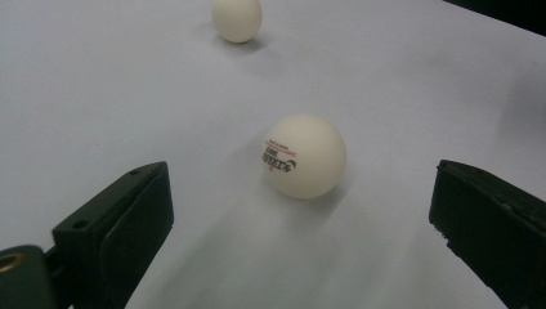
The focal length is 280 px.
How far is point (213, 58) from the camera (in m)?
0.214
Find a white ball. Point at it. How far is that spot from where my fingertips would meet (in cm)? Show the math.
Where the fingertips would meet: at (297, 173), depth ~ 11.4 cm
White ball: at (304, 157), depth ~ 11.6 cm
Ahead = object depth - fingertip depth = 11.6 - 11.4 = 0.2 cm
Right of the fingertips ~ 0.3 cm
Down from the fingertips ~ -0.6 cm
Total distance = sqrt(ahead**2 + right**2 + down**2) = sqrt(0.2**2 + 0.3**2 + (-0.6)**2) = 0.7 cm
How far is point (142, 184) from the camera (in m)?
0.071
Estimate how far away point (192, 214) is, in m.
0.130
